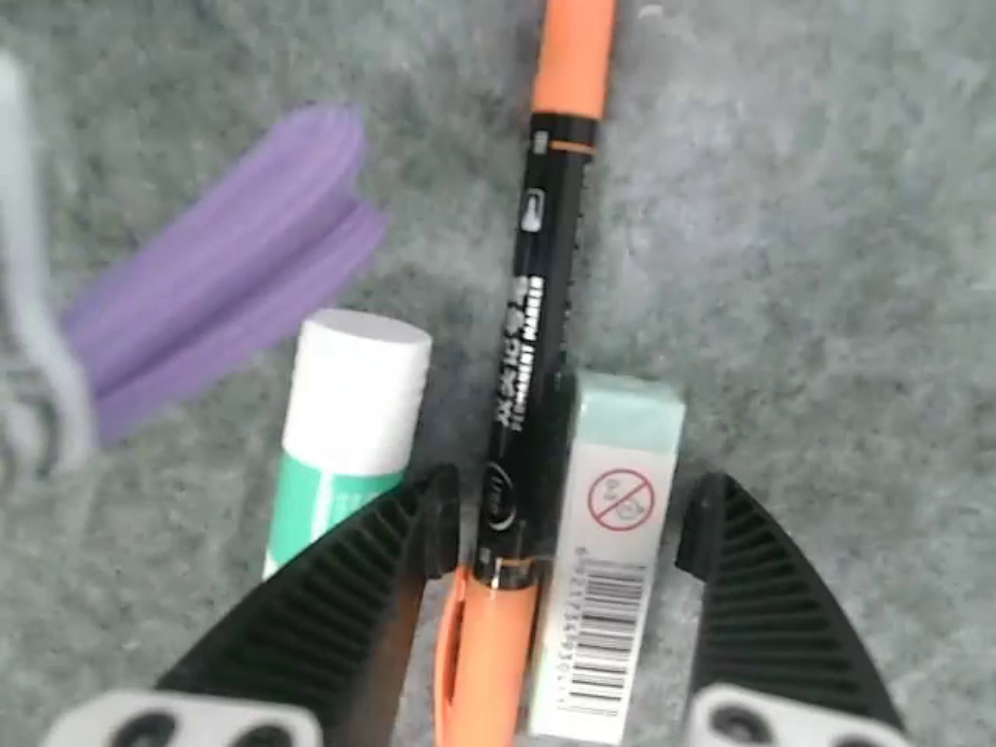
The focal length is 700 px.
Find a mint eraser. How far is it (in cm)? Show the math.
Location: (610, 537)
Edges: (554, 552), (654, 567)
Span in the image = √((654 − 554)² + (567 − 552)²) = 101 px
Real span ≈ 1.6 cm
Distance from the camera = focal length × real span / span in the image = 700 × 1.6 / 101 = 11.1 cm
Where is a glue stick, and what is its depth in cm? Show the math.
Location: (350, 422)
Edges: (282, 440), (408, 461)
Span in the image = √((408 − 282)² + (461 − 440)²) = 128 px
Real span ≈ 2.0 cm
Distance from the camera = focal length × real span / span in the image = 700 × 2.0 / 128 = 10.9 cm
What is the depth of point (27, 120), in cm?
11.9
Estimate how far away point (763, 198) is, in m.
0.114
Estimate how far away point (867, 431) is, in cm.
11.9
